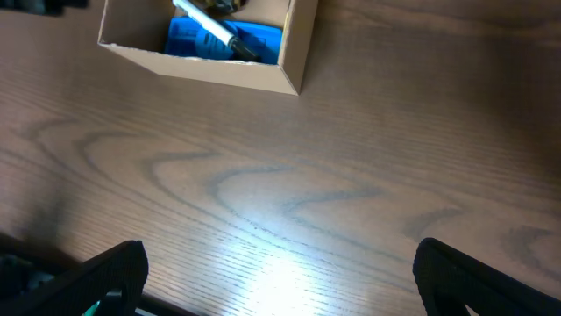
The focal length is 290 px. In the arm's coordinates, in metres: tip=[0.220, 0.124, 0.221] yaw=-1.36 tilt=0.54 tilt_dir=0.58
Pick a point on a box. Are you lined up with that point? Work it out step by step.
Box: pixel (135, 21)
Spot straight below the gripper: (322, 202)
Error right in the image ~ -0.201 m
Error up in the image ~ 0.201 m
Image right, in the arm's axes = (cos(yaw), sin(yaw)) = (cos(-1.36), sin(-1.36)) = (0.209, -0.978)
Image up, in the arm's axes = (-sin(yaw), cos(yaw)) = (0.978, 0.209)
Move = error right * image right + error up * image up = -0.201 * (0.209, -0.978) + 0.201 * (0.978, 0.209) = (0.155, 0.239) m
Goal = tip + move = (0.220, 0.124) + (0.155, 0.239) = (0.375, 0.363) m
Distance to move = sqrt(0.155**2 + 0.239**2) = 0.285 m
Lined up (within 0.02 m)? 0.285 >= 0.02, so no
